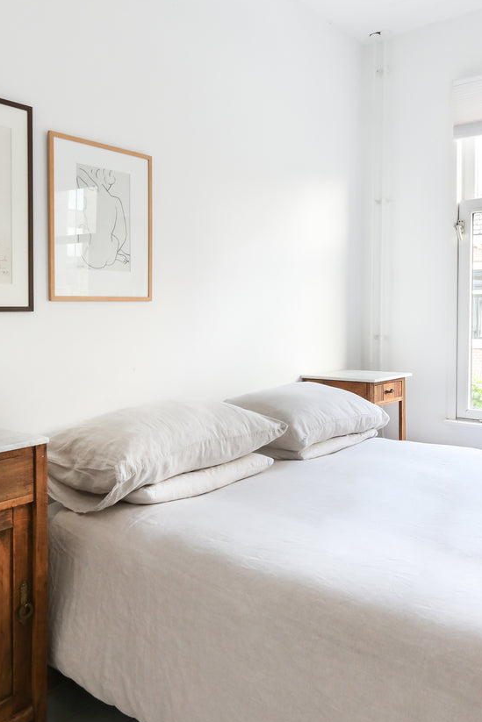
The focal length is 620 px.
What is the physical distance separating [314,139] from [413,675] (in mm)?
2751

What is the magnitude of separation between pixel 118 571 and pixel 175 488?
0.31 metres

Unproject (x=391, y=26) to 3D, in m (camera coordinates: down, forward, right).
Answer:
(-1.85, 3.37, 0.83)

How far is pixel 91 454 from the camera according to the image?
173cm

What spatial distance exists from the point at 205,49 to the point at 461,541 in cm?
213

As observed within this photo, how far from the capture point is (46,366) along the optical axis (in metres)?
2.02

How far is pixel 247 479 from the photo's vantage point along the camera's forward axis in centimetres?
204

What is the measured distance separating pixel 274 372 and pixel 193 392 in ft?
1.91

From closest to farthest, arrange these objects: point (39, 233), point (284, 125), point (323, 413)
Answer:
point (39, 233)
point (323, 413)
point (284, 125)

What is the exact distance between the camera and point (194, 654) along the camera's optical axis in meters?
1.38

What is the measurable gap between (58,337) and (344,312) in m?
1.91

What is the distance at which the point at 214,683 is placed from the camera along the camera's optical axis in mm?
1338

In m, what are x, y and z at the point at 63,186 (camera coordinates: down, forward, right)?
(-0.57, 2.03, -0.58)

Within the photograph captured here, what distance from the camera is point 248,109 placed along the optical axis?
280 centimetres

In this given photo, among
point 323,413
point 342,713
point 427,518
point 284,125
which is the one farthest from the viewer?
point 284,125

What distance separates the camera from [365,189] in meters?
3.64

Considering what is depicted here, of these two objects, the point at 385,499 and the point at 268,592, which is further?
the point at 385,499

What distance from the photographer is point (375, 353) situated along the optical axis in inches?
144

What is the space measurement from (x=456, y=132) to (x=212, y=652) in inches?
115

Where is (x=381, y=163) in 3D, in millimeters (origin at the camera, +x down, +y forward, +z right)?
(-1148, 3572, 816)

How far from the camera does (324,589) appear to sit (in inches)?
49.2

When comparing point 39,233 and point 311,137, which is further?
point 311,137

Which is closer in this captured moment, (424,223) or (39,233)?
(39,233)
